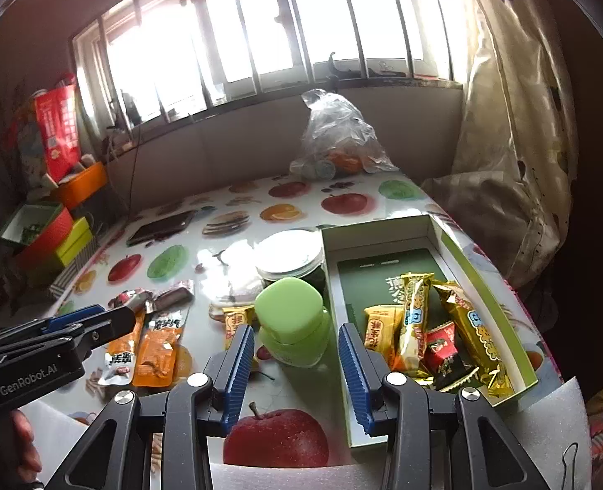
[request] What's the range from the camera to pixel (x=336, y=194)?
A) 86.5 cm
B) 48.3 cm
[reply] B
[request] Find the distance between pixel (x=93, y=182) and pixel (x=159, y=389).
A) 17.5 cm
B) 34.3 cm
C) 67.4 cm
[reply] C
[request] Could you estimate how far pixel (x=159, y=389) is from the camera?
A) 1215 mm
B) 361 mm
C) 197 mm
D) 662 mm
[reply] C
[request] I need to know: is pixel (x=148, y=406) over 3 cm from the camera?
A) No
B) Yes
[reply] B
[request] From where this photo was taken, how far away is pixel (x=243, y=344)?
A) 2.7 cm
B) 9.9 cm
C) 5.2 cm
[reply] B
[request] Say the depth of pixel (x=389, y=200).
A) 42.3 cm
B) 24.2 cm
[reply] A
